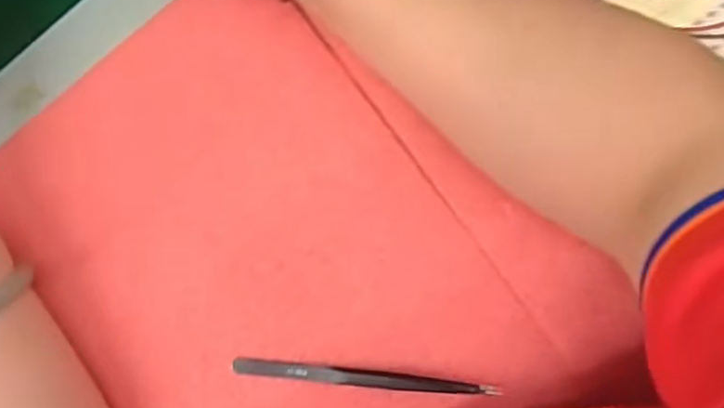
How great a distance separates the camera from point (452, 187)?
0.331 metres

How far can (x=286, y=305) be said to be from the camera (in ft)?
1.095

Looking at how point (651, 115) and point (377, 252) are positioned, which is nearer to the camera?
point (651, 115)

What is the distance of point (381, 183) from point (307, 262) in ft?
0.184

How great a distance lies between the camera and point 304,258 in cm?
33.3

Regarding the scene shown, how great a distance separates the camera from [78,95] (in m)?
0.337

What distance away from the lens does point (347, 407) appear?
13.04 inches

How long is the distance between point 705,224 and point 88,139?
0.287 m

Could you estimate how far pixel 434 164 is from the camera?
33.2 centimetres

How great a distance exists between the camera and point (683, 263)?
9.30 inches

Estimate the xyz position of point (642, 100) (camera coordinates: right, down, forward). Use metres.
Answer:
(0.107, -0.039, 0.260)

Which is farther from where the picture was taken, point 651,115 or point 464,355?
point 464,355

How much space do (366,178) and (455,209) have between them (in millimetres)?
48

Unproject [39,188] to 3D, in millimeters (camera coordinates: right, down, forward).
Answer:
(-171, -8, 325)

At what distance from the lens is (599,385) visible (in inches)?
12.70

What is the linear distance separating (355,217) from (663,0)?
17.9 cm

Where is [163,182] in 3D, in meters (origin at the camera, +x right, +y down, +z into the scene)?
(-0.106, -0.011, 0.335)

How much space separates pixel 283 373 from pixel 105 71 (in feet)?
0.614

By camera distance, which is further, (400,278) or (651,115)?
(400,278)

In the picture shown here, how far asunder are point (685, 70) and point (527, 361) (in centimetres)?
15.2

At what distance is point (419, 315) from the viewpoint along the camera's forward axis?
33.0 cm
